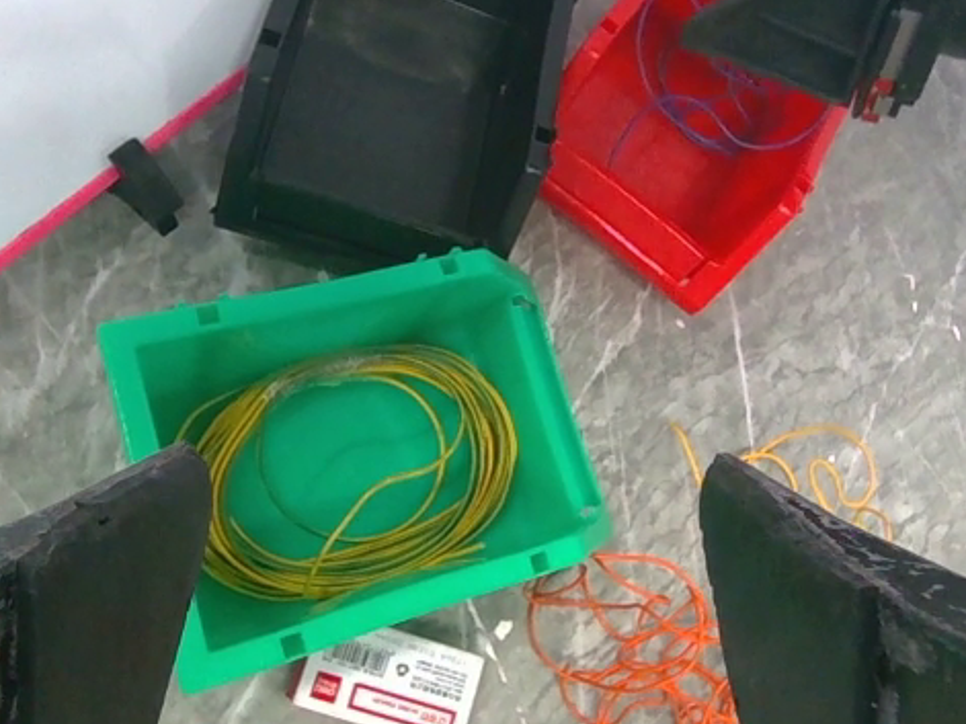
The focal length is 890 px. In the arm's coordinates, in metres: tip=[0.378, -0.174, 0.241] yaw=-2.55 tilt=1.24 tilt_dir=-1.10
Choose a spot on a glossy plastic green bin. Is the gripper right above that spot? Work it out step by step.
Glossy plastic green bin: pixel (347, 433)
Spot straight below the gripper: (289, 576)
Offset right in the image ≈ 0.020 m
Offset up in the image ≈ 0.061 m
Image right, in the arm's axes = (cos(yaw), sin(yaw)) = (cos(-2.55), sin(-2.55)) = (-0.830, -0.558)
Image up, in the arm's axes = (-sin(yaw), cos(yaw)) = (0.558, -0.830)
Move = offset right × image right + offset up × image up = 0.020 × (-0.830, -0.558) + 0.061 × (0.558, -0.830) = (0.017, -0.062) m
Target = tip + move = (0.378, -0.174) + (0.017, -0.062) = (0.395, -0.236) m
Distance to move = √(0.017² + (-0.062)²) = 0.064 m
Lined up (within 0.02 m)? 0.064 ≥ 0.02, so no
